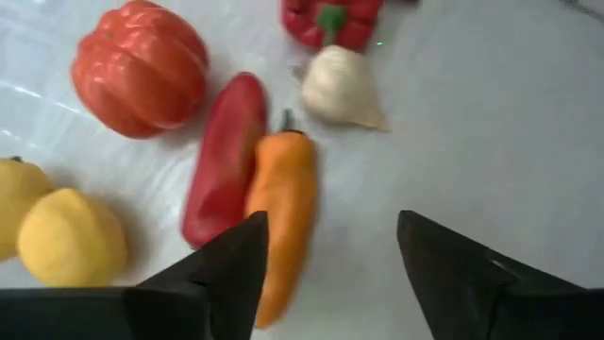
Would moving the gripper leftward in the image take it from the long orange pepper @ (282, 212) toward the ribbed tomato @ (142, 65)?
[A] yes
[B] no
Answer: A
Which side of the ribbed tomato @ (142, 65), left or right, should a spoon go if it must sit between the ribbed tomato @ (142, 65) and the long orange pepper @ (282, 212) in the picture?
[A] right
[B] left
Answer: A
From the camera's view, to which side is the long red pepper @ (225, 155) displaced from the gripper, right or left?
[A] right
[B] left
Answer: B
